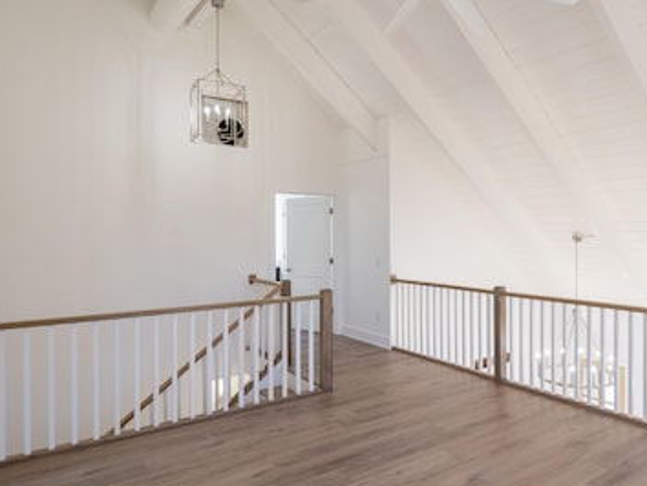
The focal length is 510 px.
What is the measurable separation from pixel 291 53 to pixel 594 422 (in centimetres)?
520

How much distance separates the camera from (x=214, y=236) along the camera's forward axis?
6.61 meters

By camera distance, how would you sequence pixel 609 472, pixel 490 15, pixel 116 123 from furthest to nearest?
pixel 116 123
pixel 490 15
pixel 609 472

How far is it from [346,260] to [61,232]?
10.8 feet

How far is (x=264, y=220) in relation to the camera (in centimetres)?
687

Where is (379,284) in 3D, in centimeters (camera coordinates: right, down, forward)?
(76, 52, 654)

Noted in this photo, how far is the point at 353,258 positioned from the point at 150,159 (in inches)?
107

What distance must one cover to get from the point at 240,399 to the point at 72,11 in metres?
4.29

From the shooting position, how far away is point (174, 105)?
6362 millimetres

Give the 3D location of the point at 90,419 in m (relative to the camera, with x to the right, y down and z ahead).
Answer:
(-2.34, 1.85, 5.97)

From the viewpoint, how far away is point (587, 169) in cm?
495

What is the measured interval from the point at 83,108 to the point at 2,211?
49.6 inches

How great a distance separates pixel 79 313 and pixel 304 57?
148 inches

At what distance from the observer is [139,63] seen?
20.3 feet

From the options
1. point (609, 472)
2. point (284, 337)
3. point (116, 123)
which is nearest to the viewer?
point (609, 472)

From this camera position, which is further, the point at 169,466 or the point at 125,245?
the point at 125,245

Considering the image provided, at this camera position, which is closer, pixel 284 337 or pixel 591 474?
pixel 591 474

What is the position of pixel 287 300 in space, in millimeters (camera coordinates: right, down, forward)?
(-262, 505, 4650)

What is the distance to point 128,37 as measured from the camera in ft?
20.1

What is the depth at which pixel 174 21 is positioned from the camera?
5805mm

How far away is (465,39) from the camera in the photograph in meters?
4.46

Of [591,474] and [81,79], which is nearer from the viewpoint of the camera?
[591,474]

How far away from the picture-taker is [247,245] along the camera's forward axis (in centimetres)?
678
